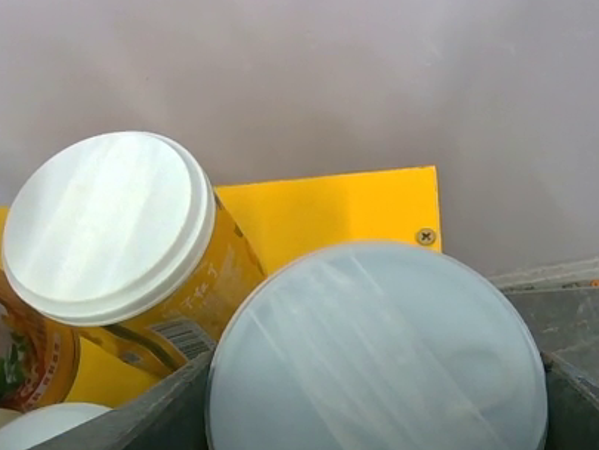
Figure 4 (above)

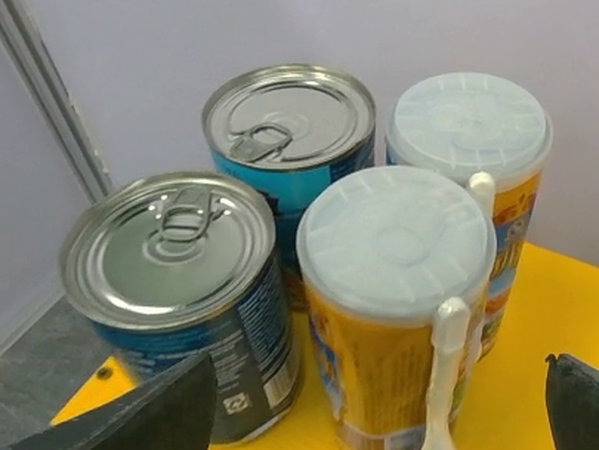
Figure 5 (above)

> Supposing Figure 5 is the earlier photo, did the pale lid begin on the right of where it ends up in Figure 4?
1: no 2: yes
2
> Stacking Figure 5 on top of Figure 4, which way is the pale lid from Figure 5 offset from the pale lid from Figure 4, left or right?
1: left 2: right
2
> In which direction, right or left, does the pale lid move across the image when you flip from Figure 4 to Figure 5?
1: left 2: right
2
